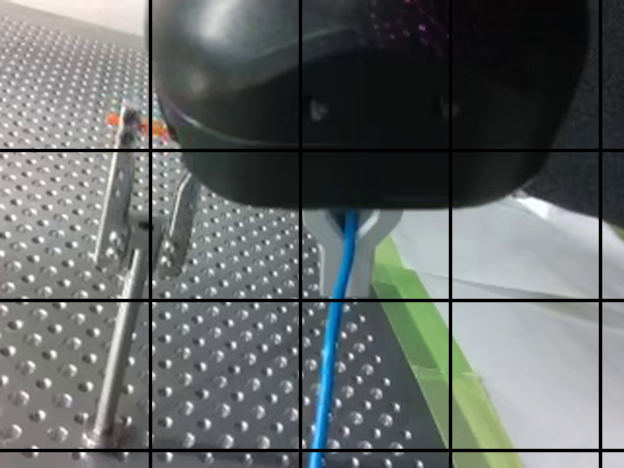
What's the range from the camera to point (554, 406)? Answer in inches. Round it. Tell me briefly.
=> 16 inches from the camera.
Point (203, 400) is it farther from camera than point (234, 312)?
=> no
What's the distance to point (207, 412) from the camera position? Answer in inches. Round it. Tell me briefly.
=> Looks like 12 inches.
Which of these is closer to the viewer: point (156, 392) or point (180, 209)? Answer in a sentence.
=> Point (180, 209) is closer to the camera.
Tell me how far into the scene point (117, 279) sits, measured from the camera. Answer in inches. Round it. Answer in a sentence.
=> The depth is 15 inches.
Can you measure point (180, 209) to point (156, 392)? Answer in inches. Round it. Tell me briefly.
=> ~5 inches
